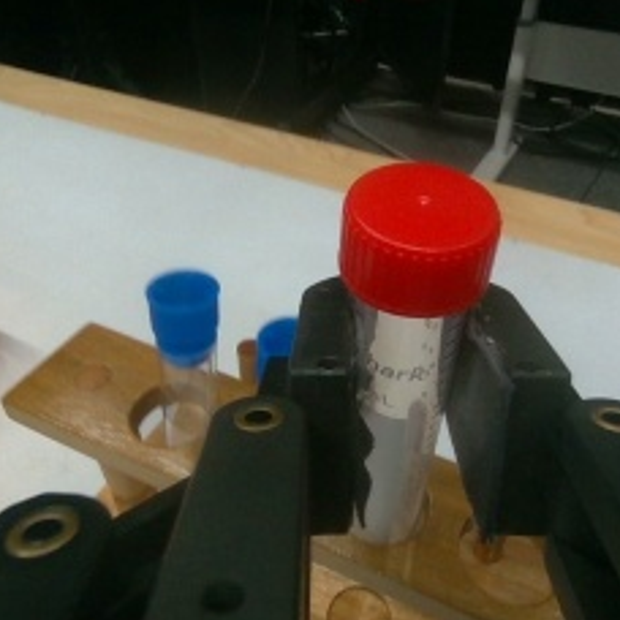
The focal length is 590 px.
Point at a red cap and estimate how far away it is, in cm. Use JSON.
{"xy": [420, 218], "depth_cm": 6.5}
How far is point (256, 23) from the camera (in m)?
1.46
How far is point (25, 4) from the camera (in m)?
1.40
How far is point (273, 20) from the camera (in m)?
1.50
